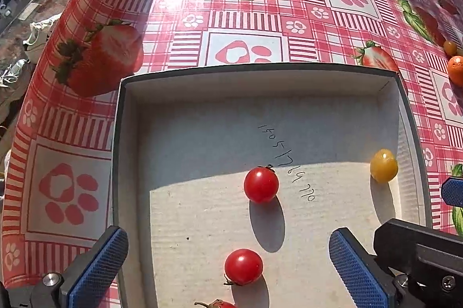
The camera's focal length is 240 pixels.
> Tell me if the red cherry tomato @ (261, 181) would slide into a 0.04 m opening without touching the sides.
yes
